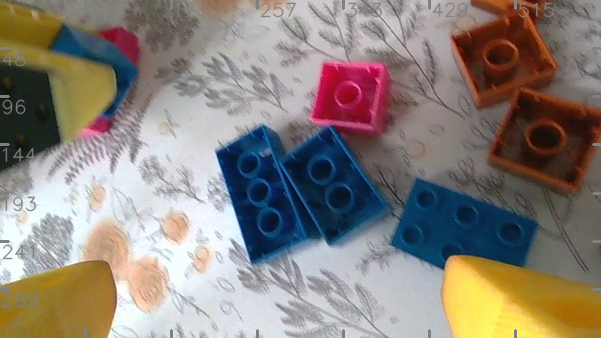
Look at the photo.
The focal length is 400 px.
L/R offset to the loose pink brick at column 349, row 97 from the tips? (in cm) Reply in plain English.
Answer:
3.8 cm right, roughly.
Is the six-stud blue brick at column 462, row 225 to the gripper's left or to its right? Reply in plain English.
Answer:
For the six-stud blue brick at column 462, row 225, it's right.
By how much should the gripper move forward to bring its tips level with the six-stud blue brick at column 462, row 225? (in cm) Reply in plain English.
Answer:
5.5 cm along the approach axis.
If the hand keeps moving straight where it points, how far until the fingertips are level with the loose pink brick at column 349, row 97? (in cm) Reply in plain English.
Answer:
11.8 cm from the fingertips.
